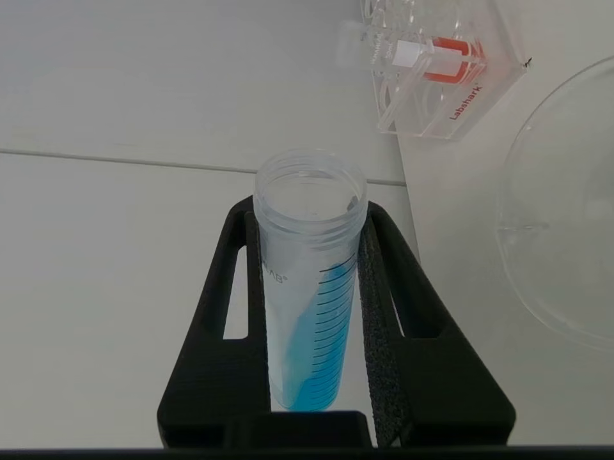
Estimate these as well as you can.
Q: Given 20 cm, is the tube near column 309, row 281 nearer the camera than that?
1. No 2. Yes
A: 2. Yes
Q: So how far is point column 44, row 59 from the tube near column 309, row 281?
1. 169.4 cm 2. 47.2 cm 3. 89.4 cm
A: 2. 47.2 cm
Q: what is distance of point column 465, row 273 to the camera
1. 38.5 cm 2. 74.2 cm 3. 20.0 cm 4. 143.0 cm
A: 1. 38.5 cm
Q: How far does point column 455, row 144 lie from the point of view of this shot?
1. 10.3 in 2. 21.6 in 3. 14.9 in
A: 3. 14.9 in
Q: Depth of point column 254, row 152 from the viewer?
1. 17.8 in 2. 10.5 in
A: 1. 17.8 in
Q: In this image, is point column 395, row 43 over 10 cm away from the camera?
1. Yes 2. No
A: 1. Yes
